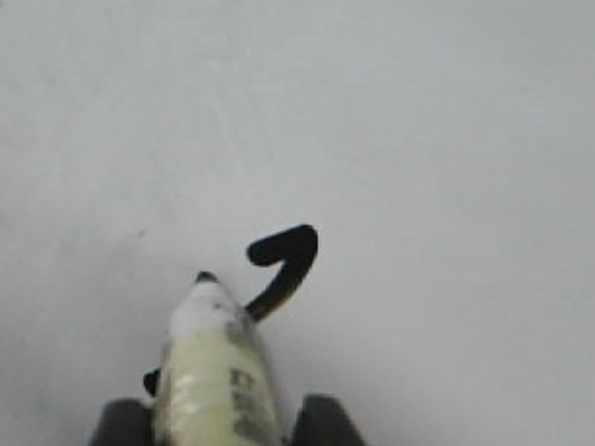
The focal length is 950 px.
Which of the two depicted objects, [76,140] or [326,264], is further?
[76,140]

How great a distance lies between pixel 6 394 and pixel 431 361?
0.309 ft

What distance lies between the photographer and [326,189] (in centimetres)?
17.2

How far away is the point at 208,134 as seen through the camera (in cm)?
18.2

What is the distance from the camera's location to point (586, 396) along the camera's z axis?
0.155 m

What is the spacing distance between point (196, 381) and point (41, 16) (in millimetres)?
107

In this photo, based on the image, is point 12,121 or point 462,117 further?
point 12,121

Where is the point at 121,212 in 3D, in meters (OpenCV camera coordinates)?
(-0.036, -0.002, 0.190)

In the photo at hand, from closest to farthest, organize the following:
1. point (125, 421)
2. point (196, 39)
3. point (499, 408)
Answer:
point (125, 421) < point (499, 408) < point (196, 39)

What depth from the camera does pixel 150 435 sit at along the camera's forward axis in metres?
0.102

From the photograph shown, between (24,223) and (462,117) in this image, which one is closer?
(462,117)

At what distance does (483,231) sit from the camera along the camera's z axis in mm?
161

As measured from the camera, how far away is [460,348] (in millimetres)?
163

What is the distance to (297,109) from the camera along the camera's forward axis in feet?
0.573

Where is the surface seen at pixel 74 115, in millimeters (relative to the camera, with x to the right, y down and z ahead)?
(-46, -22, 194)

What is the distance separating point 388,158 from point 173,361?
57 mm

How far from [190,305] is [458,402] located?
0.048 meters

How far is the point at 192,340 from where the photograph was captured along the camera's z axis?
13.9 cm

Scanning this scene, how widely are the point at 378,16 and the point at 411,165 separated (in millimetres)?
27

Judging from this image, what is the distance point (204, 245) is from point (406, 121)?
46mm

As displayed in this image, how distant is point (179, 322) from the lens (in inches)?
5.99

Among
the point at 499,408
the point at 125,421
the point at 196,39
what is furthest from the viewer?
the point at 196,39

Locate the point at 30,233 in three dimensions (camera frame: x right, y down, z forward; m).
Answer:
(-0.057, 0.002, 0.199)
